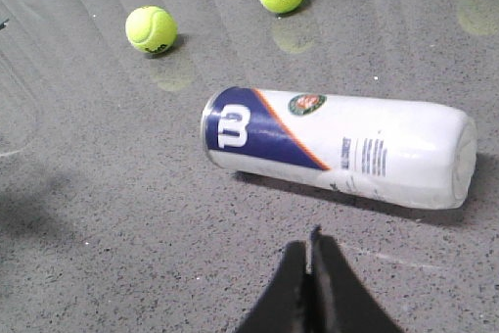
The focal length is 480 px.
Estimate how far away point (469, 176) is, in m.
0.33
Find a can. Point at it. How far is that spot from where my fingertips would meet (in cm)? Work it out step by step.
Where the fingertips would meet: pixel (315, 274), depth ≈ 11.7 cm
Can: pixel (402, 153), depth ≈ 30.3 cm
Ahead = object depth - fingertip depth = 30.3 - 11.7 = 18.6 cm
Right of the fingertips ≈ 6.0 cm
Down from the fingertips ≈ -2.5 cm
Distance = √(ahead² + right² + down²) = √(18.6² + 6.0² + (-2.5)²) = 19.7 cm
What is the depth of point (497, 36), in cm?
49.1
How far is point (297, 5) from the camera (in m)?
0.68
